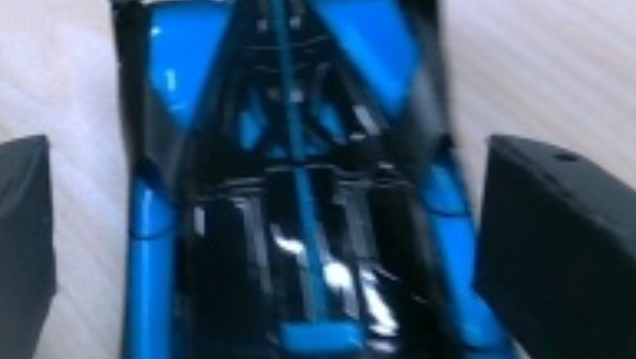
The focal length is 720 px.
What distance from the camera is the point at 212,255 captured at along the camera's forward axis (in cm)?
11.8

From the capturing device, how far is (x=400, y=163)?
12.9 centimetres

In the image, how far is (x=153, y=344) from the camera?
0.375ft

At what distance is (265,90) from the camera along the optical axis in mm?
135

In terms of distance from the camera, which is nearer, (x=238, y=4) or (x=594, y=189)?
(x=594, y=189)

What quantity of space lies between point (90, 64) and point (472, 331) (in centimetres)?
11.1

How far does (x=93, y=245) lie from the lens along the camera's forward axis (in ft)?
0.49

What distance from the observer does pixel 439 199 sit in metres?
0.13

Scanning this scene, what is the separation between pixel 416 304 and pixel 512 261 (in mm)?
25

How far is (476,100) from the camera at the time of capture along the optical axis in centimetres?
17.4

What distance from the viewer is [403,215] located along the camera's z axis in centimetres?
12.3

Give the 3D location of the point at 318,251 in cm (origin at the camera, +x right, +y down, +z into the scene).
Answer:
(0.0, 1.1, 11.6)

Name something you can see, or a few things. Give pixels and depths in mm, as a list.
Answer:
- shiny blue toy car (298, 291): 113 mm

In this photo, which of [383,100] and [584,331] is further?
[383,100]

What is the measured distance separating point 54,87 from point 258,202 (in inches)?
3.06

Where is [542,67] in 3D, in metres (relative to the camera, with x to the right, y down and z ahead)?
(0.053, -0.027, 0.180)

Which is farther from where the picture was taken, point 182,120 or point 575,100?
point 575,100
